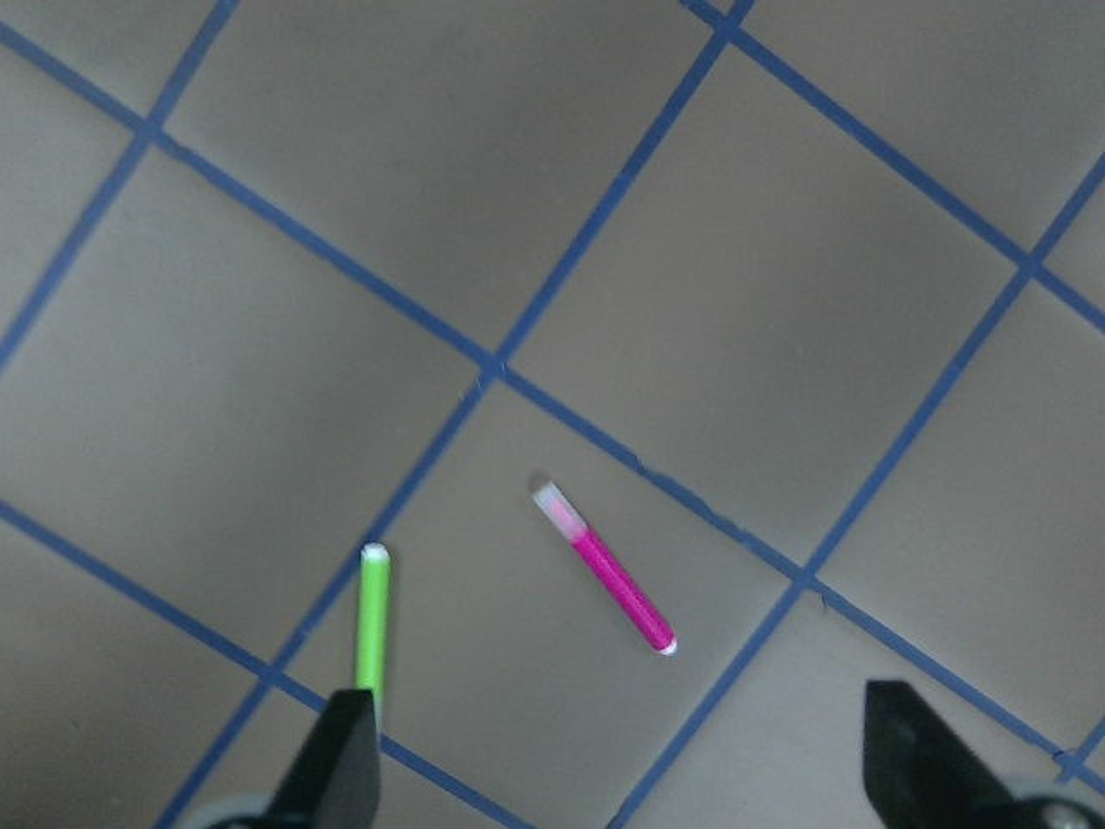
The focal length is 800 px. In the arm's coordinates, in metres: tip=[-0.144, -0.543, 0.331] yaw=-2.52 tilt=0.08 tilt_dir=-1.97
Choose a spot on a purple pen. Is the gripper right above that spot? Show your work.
Purple pen: at (549, 499)
Spot straight below the gripper: (542, 471)
Offset right in the image: about 0.003 m
Offset up in the image: about -0.016 m
Image right, in the arm's axes = (cos(yaw), sin(yaw)) = (cos(-2.52), sin(-2.52)) = (-0.813, -0.582)
Image up, in the arm's axes = (-sin(yaw), cos(yaw)) = (0.582, -0.813)
Move = offset right * image right + offset up * image up = 0.003 * (-0.813, -0.582) + (-0.016) * (0.582, -0.813) = (-0.012, 0.011) m
Target = tip + move = (-0.144, -0.543) + (-0.012, 0.011) = (-0.156, -0.532) m
Distance to move = sqrt((-0.012)^2 + 0.011^2) = 0.016 m
Lined up (within 0.02 m)? 0.016 < 0.02, so yes
